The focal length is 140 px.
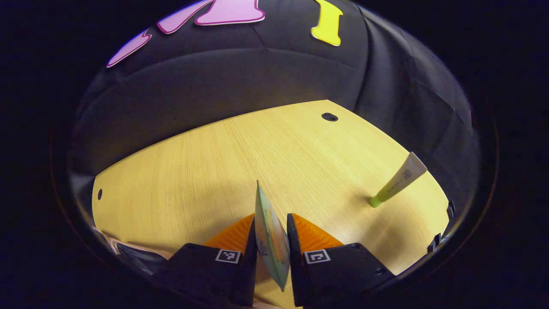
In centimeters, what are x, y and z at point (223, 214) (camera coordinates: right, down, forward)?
(-8.3, 10.7, 19.7)

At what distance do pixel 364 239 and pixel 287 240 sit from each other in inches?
7.76

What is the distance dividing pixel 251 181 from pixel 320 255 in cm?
20.2

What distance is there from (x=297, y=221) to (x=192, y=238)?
183 millimetres

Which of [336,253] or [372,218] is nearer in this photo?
[336,253]

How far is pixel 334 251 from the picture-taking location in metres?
0.060

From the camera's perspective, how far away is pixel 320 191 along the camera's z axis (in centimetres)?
23.8

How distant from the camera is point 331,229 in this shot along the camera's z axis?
0.185 m

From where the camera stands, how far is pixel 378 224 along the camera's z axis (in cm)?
18.2

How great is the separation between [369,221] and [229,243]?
25.4 cm

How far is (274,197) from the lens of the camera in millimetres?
227

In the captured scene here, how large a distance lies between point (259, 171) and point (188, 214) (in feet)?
0.545

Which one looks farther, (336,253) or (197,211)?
(197,211)

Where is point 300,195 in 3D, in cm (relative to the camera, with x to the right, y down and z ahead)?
(4.8, 7.7, 23.2)

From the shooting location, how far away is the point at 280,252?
0.069 m

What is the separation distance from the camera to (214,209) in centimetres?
20.2

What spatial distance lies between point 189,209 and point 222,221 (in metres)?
0.069

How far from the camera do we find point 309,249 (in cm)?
7.2

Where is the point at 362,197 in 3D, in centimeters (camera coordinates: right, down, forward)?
(18.1, 9.4, 22.7)

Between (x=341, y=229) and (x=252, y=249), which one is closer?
(x=252, y=249)

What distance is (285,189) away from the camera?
0.784 ft
